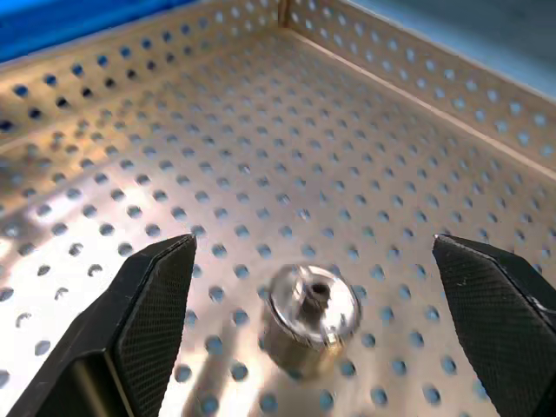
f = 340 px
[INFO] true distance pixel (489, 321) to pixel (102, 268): 15 centimeters
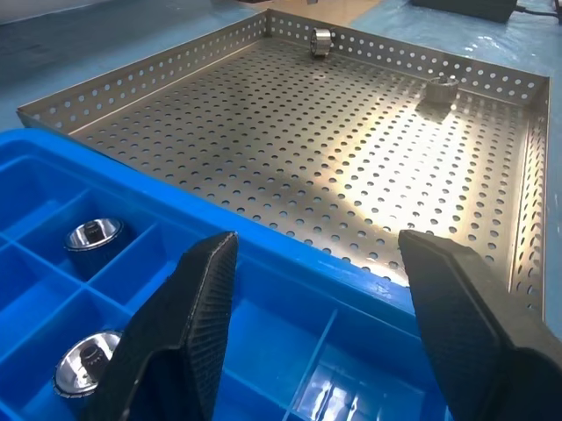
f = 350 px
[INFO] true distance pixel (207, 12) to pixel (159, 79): 30 centimeters
